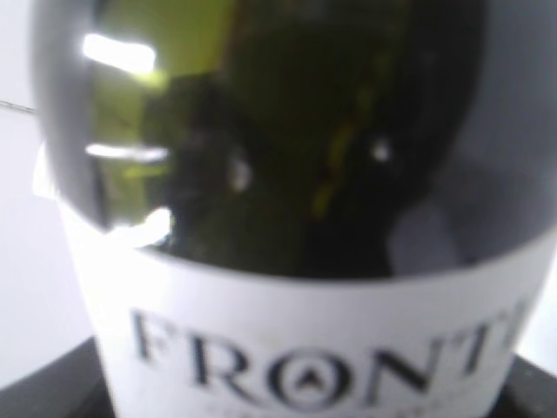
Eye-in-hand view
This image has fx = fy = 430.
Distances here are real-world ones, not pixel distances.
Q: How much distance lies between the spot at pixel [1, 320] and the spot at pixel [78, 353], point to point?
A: around 37.6 cm
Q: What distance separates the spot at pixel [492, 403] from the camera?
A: around 6.6 cm
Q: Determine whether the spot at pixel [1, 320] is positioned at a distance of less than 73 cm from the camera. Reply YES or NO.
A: YES
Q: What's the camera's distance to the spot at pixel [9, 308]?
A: around 37.9 cm
